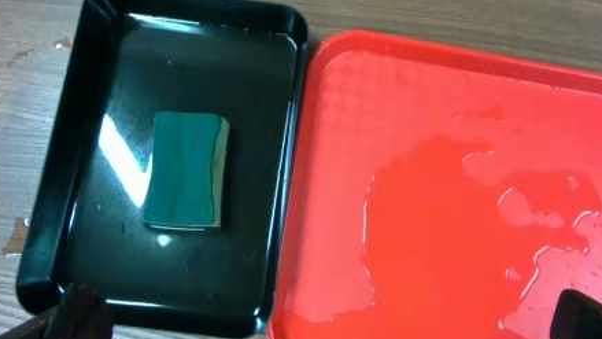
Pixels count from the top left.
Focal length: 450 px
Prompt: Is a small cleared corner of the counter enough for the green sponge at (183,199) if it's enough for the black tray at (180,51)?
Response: yes

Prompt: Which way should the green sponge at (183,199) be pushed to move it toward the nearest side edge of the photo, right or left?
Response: left

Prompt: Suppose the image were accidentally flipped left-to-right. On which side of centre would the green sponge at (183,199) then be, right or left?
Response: right

